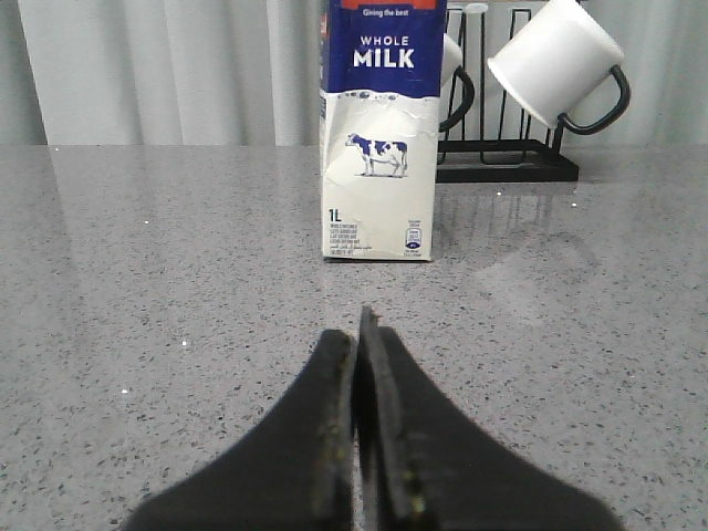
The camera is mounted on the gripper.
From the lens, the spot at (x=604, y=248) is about 15.5 inches away.
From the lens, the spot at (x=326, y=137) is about 13.3 inches away.
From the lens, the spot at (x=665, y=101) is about 28.3 inches away.
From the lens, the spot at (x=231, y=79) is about 26.8 inches away.
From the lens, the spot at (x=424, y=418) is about 3.1 inches away.
